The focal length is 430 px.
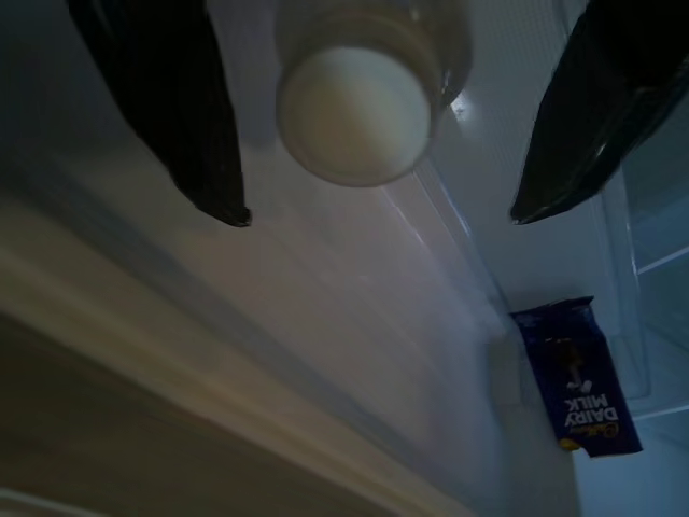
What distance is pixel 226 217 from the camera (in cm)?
9.7

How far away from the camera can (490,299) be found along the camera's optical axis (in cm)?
41.7

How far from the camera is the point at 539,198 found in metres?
0.097

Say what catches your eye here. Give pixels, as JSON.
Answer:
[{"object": "white-capped bottle", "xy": [355, 108]}]

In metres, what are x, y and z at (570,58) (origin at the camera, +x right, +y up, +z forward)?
(0.043, 0.039, 0.080)

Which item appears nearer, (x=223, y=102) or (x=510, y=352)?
(x=223, y=102)

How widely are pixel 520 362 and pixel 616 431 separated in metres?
0.096

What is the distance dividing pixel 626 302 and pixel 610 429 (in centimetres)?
11.3

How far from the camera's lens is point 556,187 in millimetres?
90

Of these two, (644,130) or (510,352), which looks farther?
(510,352)

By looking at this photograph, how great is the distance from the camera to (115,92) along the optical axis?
0.068 m

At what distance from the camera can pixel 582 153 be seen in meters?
0.079

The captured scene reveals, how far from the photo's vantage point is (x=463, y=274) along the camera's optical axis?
0.401 metres

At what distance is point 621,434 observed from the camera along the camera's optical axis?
0.363m

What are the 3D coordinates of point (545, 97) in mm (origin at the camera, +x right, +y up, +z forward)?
(43, 36, 90)

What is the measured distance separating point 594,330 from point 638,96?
37.9cm

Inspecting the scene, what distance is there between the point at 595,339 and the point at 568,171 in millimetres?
373
